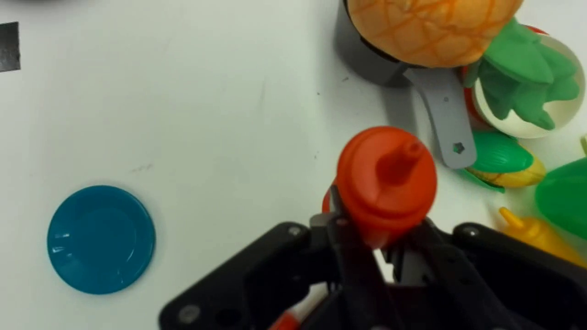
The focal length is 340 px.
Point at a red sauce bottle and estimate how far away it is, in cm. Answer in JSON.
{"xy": [388, 176], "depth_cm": 11.3}
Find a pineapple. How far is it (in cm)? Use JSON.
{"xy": [435, 31], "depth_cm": 18.4}
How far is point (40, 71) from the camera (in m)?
0.323
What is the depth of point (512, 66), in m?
0.197
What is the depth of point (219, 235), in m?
0.309
